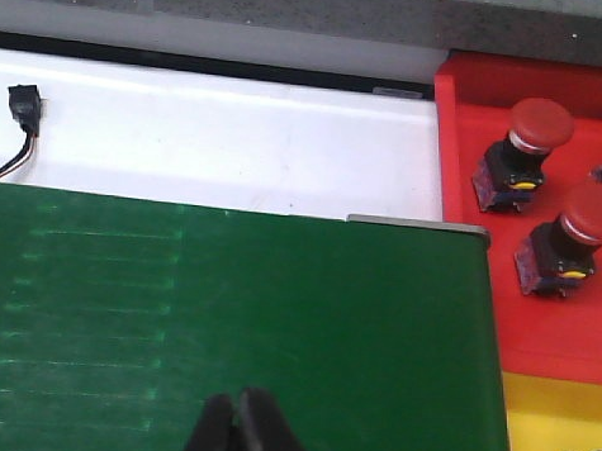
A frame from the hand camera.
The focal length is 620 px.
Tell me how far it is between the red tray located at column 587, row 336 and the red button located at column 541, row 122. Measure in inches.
5
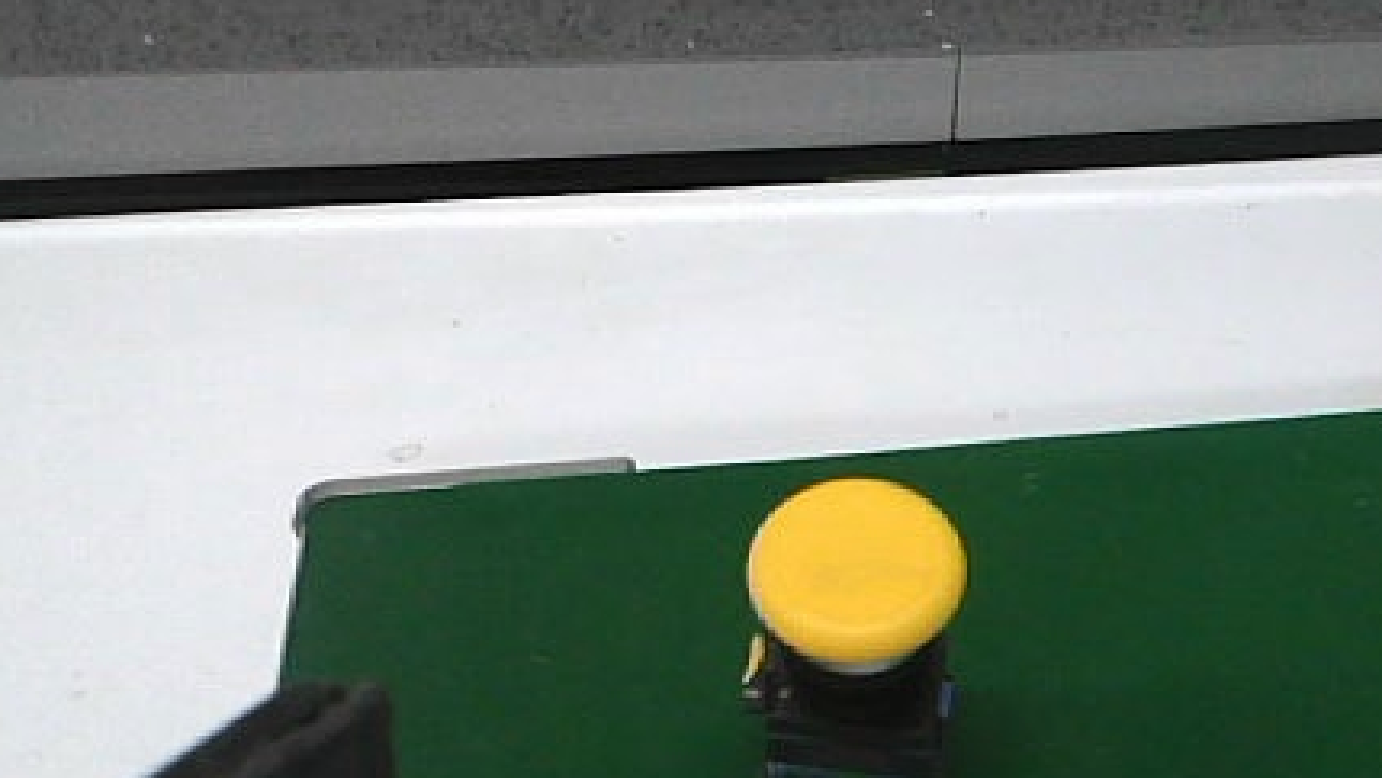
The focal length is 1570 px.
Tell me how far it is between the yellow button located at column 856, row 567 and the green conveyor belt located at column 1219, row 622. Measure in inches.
5
